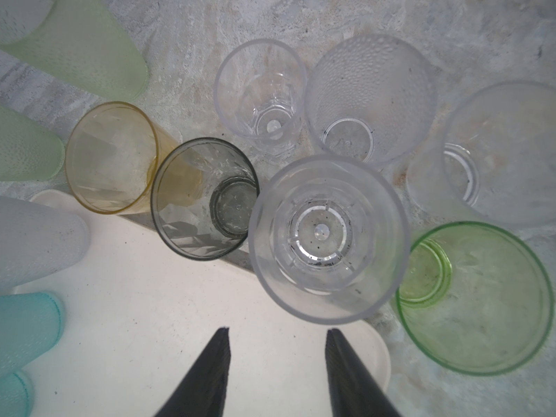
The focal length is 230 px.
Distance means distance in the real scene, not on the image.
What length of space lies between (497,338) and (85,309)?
1.118ft

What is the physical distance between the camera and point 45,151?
23.9 centimetres

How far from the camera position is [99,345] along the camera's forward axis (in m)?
0.237

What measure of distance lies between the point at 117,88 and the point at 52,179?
0.434ft

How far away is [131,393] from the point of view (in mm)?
228

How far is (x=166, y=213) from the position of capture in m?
0.163

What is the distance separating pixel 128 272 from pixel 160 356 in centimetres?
8.2

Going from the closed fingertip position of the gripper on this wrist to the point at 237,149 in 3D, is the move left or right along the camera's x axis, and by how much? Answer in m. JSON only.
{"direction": "left", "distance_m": 0.025}

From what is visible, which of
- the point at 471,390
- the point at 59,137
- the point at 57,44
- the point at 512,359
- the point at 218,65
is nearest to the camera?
the point at 512,359

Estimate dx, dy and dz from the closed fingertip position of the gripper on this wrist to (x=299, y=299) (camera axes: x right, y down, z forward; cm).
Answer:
(1.3, -0.2, 4.0)

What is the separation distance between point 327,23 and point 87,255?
327 millimetres

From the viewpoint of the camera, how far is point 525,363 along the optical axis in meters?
0.116

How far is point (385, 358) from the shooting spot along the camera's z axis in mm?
185

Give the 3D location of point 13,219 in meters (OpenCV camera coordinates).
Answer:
(-0.200, 0.008, 0.177)

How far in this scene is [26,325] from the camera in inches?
8.31

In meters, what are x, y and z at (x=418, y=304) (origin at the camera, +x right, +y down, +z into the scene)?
(0.116, 0.074, 0.193)

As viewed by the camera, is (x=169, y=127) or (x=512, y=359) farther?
(x=169, y=127)

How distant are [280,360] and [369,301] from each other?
12.5cm

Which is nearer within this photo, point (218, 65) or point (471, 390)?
point (471, 390)

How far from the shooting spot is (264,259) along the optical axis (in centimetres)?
13.6

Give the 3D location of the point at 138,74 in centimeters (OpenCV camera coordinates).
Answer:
(-14.0, -12.6, 23.5)

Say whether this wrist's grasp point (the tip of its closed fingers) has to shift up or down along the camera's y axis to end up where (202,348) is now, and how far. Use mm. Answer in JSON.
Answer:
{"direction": "down", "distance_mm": 72}

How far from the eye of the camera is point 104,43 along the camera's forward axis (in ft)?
0.618

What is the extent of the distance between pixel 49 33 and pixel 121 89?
0.072 meters

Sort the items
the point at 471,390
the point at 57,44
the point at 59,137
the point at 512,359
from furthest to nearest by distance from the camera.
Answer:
the point at 59,137
the point at 471,390
the point at 57,44
the point at 512,359

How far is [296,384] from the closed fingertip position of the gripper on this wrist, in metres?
0.145
